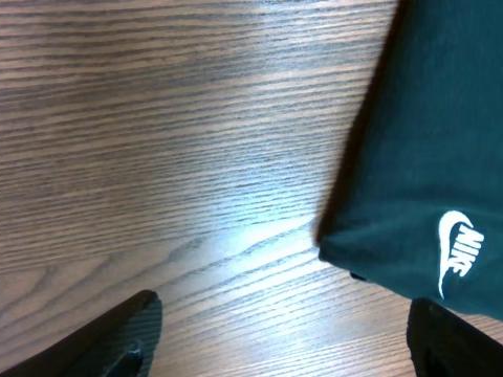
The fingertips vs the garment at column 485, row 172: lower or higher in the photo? Lower.
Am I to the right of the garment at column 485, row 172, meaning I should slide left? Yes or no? No.
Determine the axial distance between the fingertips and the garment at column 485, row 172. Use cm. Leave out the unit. 10.1
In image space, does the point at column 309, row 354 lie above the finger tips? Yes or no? No.
